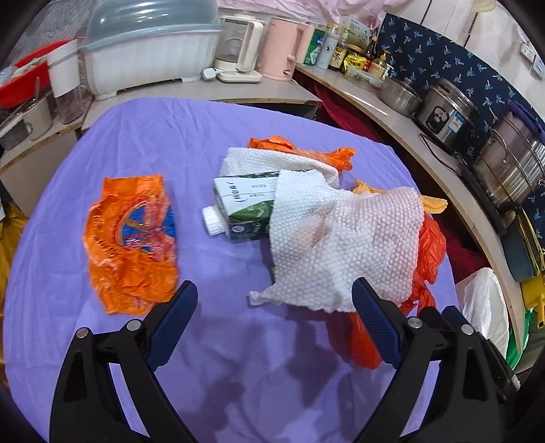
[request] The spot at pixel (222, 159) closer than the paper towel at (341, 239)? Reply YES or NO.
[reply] NO
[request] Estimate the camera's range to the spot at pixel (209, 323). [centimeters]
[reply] About 15.0 centimeters
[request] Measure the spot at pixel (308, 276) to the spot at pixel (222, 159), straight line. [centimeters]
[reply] About 19.3 centimeters
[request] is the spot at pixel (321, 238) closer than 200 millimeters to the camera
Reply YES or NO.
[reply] YES
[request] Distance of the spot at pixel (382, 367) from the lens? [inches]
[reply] About 6.2 inches
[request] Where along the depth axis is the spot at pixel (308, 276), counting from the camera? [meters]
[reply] About 0.139 meters
